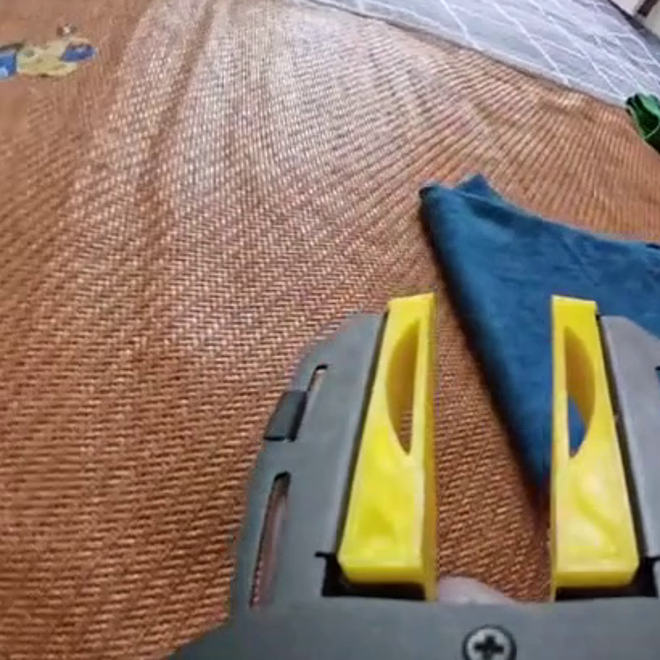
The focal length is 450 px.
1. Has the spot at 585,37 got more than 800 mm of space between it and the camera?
yes
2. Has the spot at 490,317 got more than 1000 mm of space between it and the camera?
no
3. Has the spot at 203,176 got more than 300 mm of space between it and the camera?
yes
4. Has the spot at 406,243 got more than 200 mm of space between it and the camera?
yes
